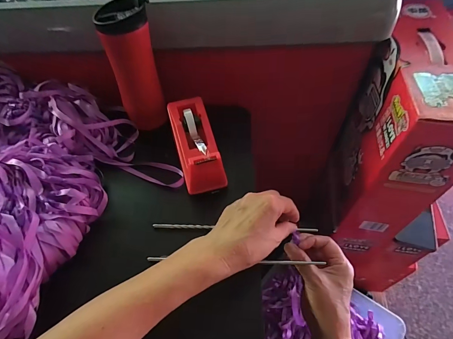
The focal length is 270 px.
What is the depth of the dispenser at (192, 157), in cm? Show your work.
Endpoints: (185, 99), (209, 191)
Actual span ≈ 14.6 cm
Span in the image = √((209 − 185)² + (191 − 99)²) = 95 px
Distance = focal length × actual span ÷ span in the image = 270 × 14.6 ÷ 95 = 41.5 cm
